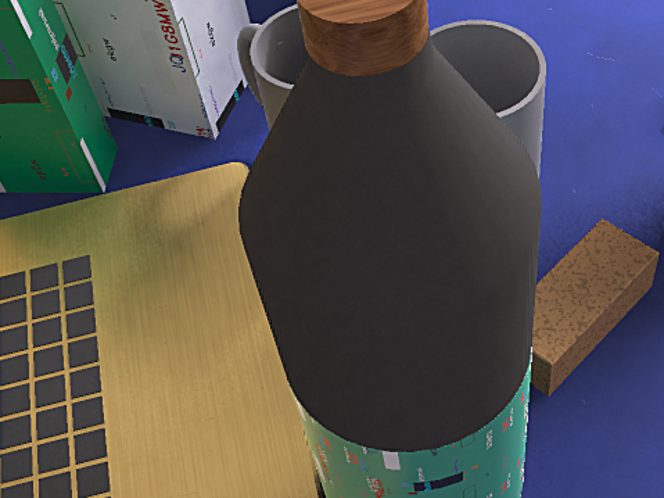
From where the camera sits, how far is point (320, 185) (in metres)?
0.252

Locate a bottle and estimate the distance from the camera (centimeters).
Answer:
[398,278], 25.8 centimeters

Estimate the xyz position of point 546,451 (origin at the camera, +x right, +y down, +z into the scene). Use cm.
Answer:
(10.4, 9.8, 48.4)

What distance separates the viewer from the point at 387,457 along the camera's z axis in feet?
1.083

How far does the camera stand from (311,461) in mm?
484

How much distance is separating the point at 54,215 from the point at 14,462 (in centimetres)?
16.0

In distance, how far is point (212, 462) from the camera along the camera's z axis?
49.0 centimetres

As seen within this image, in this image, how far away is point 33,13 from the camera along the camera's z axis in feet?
1.722

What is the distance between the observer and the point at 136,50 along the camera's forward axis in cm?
59.3

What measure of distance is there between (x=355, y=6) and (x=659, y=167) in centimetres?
40.2

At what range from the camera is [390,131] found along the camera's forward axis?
9.49 inches

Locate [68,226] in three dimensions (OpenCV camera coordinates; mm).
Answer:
(-156, -13, 593)

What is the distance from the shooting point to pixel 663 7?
0.657m

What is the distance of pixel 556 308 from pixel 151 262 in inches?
8.95

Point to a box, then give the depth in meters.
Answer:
[587, 300], 0.494 meters
